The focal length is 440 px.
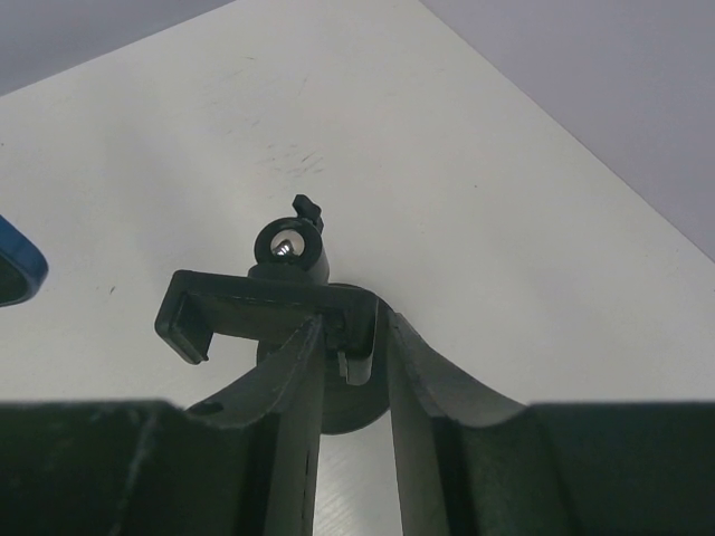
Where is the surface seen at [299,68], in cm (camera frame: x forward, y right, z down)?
(46.4, -6.3, -22.0)

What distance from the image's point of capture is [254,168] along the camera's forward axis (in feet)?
1.34

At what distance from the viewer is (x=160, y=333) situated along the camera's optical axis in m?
0.14

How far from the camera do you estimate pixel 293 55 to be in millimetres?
475

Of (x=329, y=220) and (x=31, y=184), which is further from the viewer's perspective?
(x=31, y=184)

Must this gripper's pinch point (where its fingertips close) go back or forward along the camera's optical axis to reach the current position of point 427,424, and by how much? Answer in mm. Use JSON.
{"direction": "back", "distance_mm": 86}

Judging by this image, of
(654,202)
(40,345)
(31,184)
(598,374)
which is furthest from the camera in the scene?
(31,184)

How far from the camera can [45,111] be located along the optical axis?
1.487 ft

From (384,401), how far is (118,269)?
248 millimetres

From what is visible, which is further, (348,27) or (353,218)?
(348,27)

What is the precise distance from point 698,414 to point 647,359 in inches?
13.53

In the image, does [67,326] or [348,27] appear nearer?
[67,326]

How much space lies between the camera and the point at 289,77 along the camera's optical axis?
459 millimetres

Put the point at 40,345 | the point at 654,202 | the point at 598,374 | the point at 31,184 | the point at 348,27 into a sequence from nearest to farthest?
the point at 598,374
the point at 40,345
the point at 654,202
the point at 31,184
the point at 348,27

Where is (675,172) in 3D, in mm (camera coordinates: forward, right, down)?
(341, 250, -80)

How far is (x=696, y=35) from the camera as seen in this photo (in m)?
0.28

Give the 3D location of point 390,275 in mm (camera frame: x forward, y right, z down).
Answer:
(355, 26, 1)

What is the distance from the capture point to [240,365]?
0.33 meters

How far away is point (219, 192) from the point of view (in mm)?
398

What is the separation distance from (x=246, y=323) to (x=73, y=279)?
0.29 metres

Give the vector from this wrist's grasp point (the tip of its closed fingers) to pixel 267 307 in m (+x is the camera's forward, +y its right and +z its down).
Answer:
(0.001, -0.030, -0.006)

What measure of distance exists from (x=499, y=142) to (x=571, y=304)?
168 mm

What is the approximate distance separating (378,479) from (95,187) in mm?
360

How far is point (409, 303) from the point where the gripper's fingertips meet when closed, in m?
0.20

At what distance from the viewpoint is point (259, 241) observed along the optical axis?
0.17m

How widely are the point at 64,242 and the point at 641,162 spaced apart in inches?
19.76

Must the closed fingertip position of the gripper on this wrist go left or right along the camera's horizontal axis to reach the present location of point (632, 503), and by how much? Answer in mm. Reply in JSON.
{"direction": "right", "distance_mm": 20}
